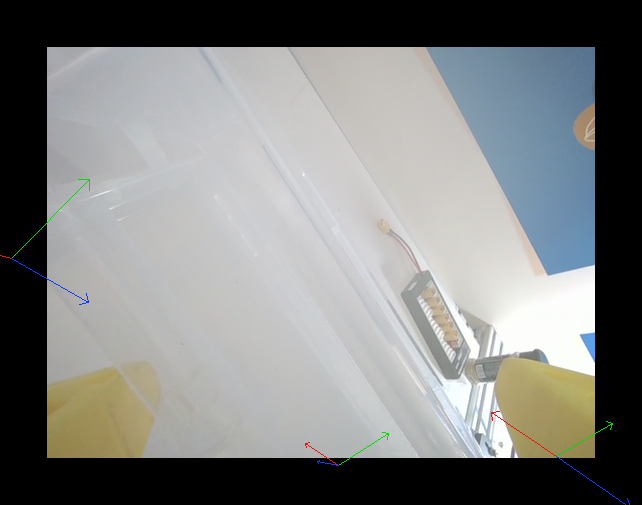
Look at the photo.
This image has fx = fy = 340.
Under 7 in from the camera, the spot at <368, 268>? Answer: No
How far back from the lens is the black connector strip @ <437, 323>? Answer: That's 18.4 in.
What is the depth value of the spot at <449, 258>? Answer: 23.6 in.
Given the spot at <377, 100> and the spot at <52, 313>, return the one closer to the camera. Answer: The spot at <52, 313>, I think.
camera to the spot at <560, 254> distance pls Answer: The spot at <560, 254> sits about 20.1 in away.
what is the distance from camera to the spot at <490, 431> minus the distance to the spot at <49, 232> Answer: 11.7 in more distance.
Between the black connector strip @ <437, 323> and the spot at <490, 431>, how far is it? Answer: I get 7.9 in.
